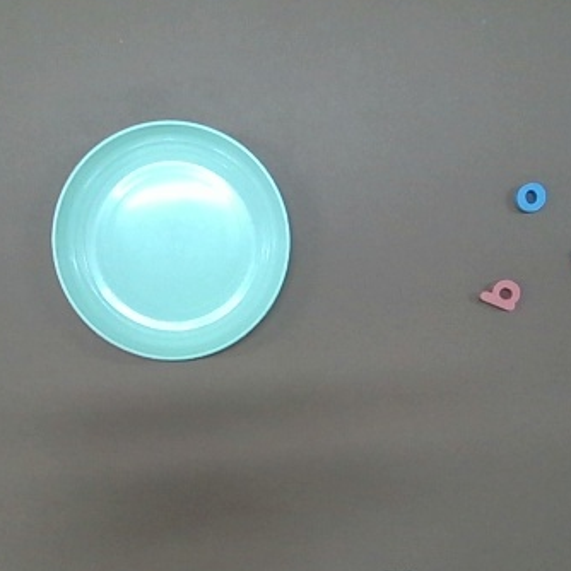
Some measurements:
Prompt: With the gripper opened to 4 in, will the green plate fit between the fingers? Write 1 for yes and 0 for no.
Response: 0

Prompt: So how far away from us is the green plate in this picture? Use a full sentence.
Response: From the lens, the green plate is about 22.5 in away.

